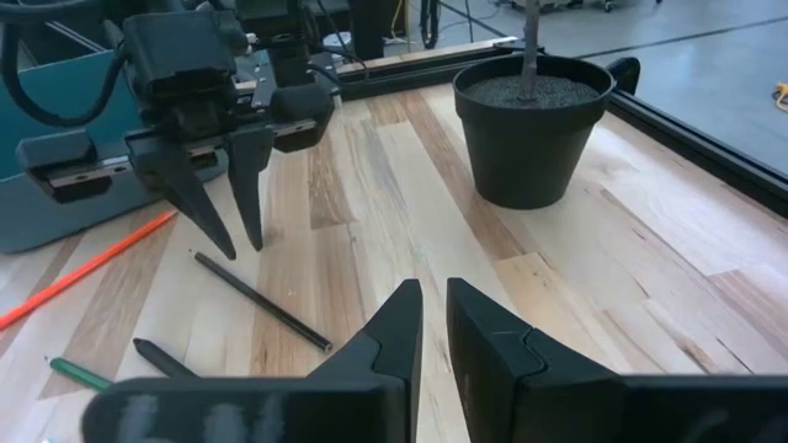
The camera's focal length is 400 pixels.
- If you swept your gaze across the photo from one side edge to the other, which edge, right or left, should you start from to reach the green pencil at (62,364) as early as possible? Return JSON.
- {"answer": "left"}
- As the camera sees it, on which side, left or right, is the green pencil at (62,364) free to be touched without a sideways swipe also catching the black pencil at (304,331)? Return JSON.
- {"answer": "left"}
